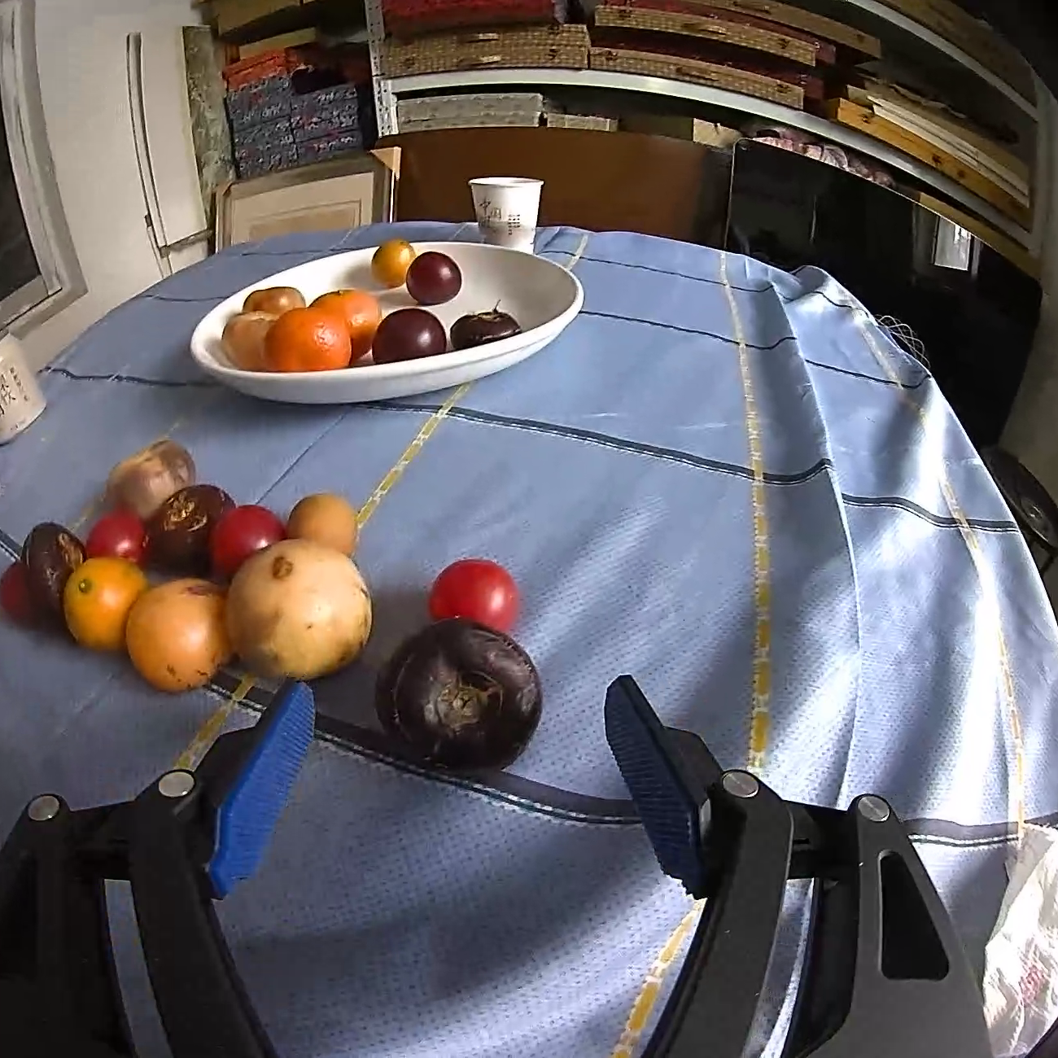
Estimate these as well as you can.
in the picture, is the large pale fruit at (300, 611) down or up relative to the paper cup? Down
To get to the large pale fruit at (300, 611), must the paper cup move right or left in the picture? Left
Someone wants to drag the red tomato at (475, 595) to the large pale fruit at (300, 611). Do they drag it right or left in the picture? Left
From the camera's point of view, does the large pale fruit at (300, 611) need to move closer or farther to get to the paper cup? Farther
